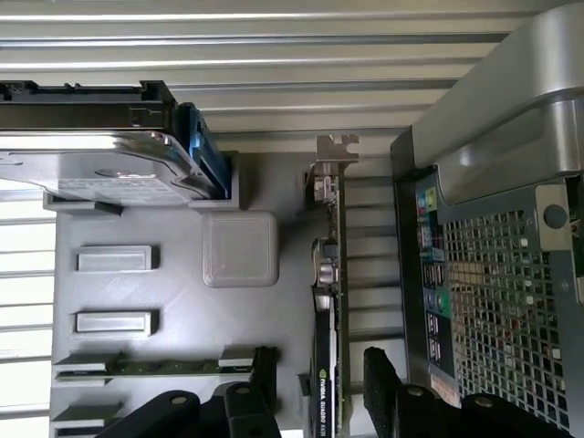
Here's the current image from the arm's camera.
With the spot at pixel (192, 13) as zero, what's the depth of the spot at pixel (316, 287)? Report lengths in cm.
-8.9 cm
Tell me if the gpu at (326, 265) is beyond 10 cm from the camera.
yes
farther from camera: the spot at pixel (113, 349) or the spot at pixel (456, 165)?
the spot at pixel (113, 349)
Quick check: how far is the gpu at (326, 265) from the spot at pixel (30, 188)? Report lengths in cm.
24.1 cm
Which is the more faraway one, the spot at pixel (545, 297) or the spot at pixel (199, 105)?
the spot at pixel (199, 105)
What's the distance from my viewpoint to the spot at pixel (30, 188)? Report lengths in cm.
27.7 cm
